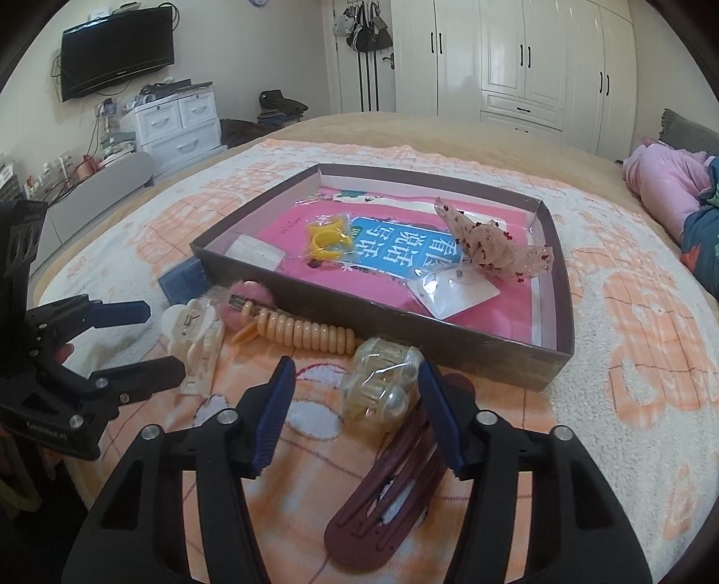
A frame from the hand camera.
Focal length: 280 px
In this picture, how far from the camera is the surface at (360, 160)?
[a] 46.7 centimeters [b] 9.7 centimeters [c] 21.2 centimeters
a

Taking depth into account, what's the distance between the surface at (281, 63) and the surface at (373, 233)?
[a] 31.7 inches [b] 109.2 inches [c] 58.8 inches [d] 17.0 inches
b

